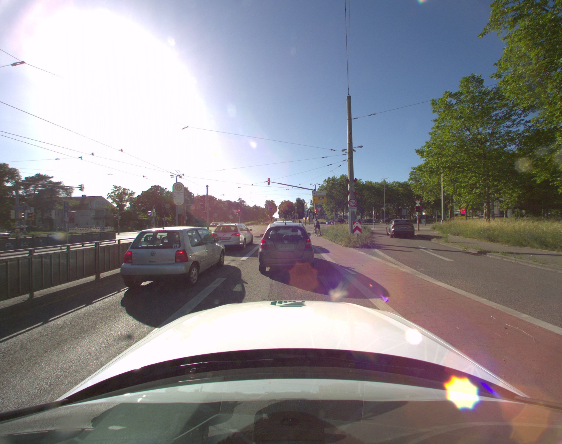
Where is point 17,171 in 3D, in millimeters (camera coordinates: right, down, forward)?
(-77077, -13952, 60567)

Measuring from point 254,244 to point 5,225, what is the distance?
284 feet

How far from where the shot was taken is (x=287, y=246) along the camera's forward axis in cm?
611

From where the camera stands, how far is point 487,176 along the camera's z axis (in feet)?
65.3

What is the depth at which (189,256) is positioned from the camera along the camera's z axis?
16.3 ft

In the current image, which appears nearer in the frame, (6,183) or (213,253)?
(213,253)

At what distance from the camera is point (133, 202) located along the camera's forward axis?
215 ft

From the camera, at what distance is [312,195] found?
29690 mm

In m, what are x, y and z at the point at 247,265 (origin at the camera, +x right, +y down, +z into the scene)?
(-1.32, 1.56, 7.43)

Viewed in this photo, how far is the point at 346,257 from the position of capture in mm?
8874

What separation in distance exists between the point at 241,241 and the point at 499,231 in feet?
49.5

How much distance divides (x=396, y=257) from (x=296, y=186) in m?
21.5

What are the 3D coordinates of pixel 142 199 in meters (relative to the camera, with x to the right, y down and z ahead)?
(-41.71, -6.22, 61.64)

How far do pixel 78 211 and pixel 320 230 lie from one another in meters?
80.1

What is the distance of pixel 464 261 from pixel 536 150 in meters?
20.9

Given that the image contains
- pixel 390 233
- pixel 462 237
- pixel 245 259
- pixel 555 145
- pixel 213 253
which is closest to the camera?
pixel 213 253

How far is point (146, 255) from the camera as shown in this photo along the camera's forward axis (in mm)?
4825

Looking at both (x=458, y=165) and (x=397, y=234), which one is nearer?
(x=397, y=234)

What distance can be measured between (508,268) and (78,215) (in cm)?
9135

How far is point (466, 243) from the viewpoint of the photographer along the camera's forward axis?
40.8 feet

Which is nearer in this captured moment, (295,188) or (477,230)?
(477,230)

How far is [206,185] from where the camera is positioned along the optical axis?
14.3 metres

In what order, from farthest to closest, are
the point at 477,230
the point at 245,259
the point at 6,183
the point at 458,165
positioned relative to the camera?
the point at 6,183
the point at 458,165
the point at 477,230
the point at 245,259
